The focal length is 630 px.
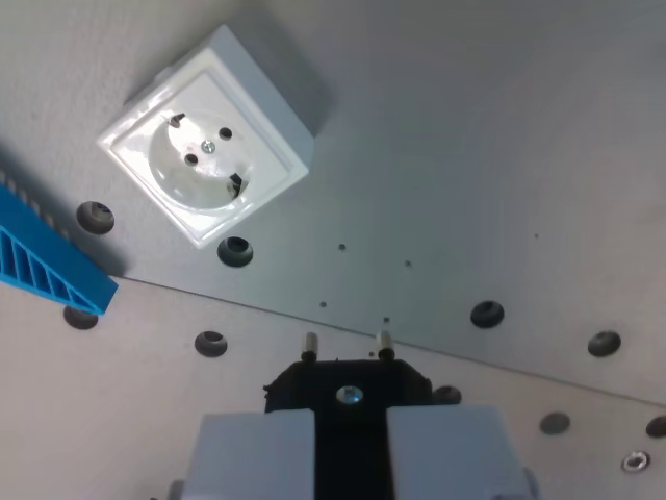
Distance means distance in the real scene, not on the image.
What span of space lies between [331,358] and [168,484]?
138mm

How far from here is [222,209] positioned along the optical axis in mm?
259

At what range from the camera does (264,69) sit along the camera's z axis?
0.282 m

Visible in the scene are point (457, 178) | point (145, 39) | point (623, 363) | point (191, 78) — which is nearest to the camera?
point (191, 78)

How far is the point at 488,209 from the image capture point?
31.6 cm

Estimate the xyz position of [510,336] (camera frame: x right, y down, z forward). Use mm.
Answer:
(96, 41, 353)

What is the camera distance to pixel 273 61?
0.281m

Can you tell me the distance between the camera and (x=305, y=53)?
0.279 meters

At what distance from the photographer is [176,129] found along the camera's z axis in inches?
10.03

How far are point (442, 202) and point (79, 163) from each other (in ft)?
0.563

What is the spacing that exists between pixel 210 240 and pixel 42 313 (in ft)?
0.426

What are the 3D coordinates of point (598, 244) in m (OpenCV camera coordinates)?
(0.133, -0.009, 0.327)

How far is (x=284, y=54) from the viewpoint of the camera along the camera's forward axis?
0.917ft

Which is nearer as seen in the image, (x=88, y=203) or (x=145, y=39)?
(x=145, y=39)

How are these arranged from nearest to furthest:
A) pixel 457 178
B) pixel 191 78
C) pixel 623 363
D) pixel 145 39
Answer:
pixel 191 78
pixel 145 39
pixel 457 178
pixel 623 363

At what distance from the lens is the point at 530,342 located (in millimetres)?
355

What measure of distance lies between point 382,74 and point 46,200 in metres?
0.169

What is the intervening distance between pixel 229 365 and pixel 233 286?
50 mm

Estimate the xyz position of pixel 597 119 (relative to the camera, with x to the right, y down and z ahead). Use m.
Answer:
(0.120, -0.065, 0.296)

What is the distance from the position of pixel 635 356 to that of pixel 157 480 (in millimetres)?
289

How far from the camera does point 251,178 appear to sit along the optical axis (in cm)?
25.4

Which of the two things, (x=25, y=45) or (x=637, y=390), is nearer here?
(x=25, y=45)
